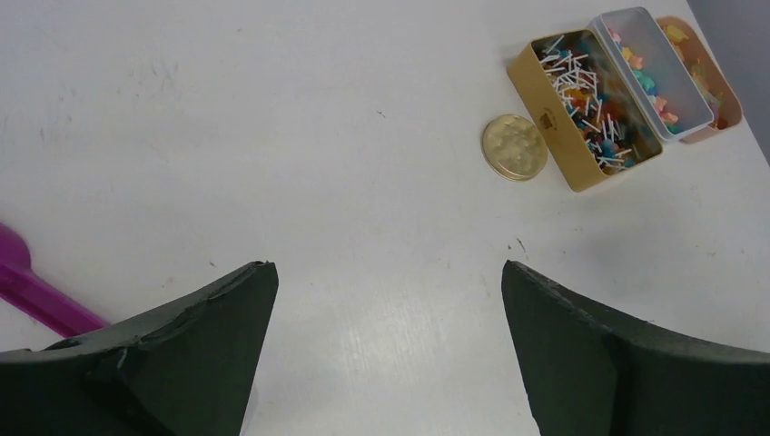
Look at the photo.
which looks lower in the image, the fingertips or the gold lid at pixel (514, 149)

The fingertips are lower in the image.

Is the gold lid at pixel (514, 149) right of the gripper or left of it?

It's right for the gold lid at pixel (514, 149).

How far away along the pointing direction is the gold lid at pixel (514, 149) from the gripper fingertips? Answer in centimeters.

Approx. 28.1 cm.

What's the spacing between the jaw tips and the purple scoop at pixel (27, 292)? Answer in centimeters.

approx 32.0 cm

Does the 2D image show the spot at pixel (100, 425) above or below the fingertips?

In the 2D image, the spot at pixel (100, 425) is below the fingertips.

